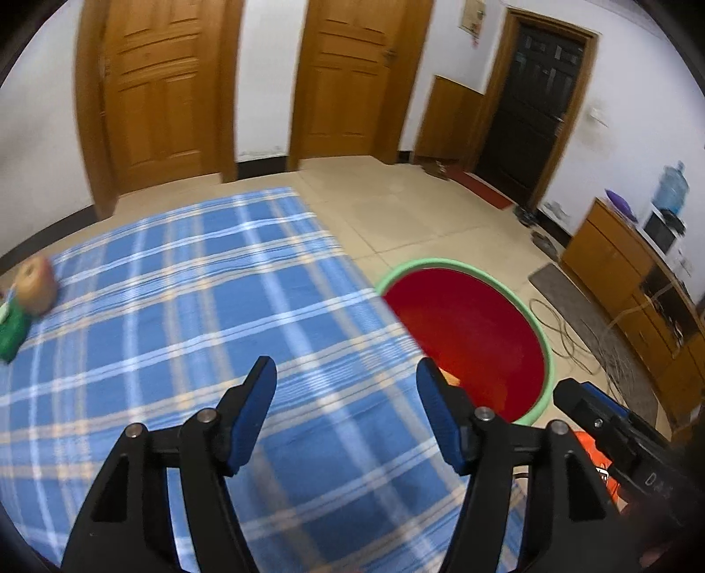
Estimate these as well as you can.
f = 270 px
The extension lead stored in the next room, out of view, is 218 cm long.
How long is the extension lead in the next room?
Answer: The extension lead is 218 cm long.
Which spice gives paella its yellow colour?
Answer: Saffron
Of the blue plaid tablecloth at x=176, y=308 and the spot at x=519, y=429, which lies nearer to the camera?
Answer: spot at x=519, y=429
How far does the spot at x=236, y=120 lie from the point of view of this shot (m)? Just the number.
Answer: 1.27
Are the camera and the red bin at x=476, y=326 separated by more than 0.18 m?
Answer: yes
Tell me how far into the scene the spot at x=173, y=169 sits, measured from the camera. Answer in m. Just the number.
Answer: 1.42
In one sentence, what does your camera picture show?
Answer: It shows a table covered with a blue plaid cloth, a round red container with a green rim beside it, and a room with wooden doors behind.
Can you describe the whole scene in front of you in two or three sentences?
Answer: Your black gripper fingers reach over a table covered in blue and white plaid cloth, with a roundish tan object and something green at the left edge. To the right of the table is a round red container with a green rim, and farther right a wooden cabinet stands against a white wall. Brown wooden doors and a dark door are in the background, above a pale tiled floor.
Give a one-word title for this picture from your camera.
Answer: Indoors
